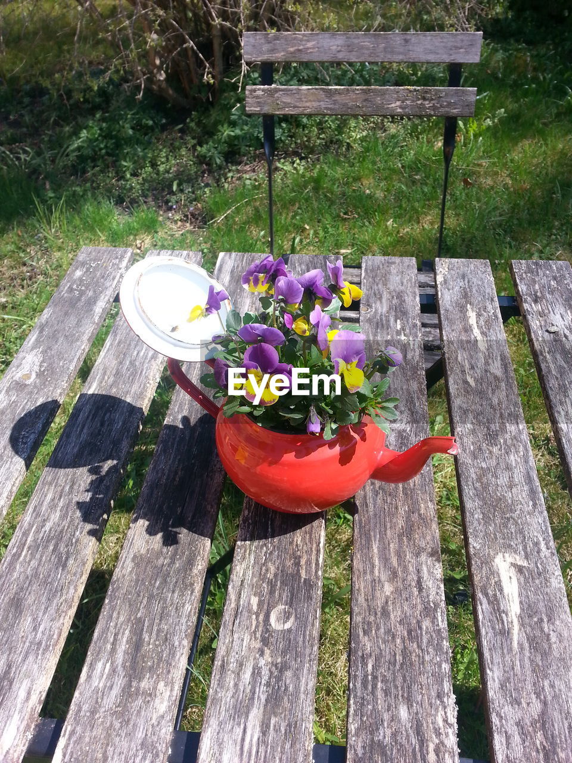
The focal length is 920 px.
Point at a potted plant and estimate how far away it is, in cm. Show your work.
Pixel: (304, 395)
Edge pixels: (260, 260), (340, 501)
Apparent span = √((340 - 260)² + (501 - 260)²) = 254 px
Physical span ≈ 23.0 cm
Depth = focal length · physical span / apparent span = 920 · 23.0 / 254 = 83.3 cm
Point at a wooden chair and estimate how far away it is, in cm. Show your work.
Pixel: (362, 96)
Edge pixels: (248, 87), (474, 89)
Apparent span = √((474 - 248)² + (89 - 87)²) = 226 px
Physical span ≈ 36.4 cm
Depth = focal length · physical span / apparent span = 920 · 36.4 / 226 = 148.2 cm
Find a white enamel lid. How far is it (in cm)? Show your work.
Pixel: (171, 307)
Edge pixels: (133, 266), (210, 349)
Apparent span = √((210 - 133)² + (349 - 266)²) = 113 px
Physical span ≈ 10.7 cm
Depth = focal length · physical span / apparent span = 920 · 10.7 / 113 = 87.1 cm
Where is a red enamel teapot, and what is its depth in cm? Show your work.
Pixel: (241, 435)
Edge pixels: (122, 281), (356, 492)
Apparent span = √((356 - 122)² + (492 - 281)²) = 315 px
Physical span ≈ 29.5 cm
Depth = focal length · physical span / apparent span = 920 · 29.5 / 315 = 86.2 cm
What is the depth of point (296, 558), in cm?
88.9
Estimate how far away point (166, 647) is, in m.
0.82
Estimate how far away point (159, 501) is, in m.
0.95
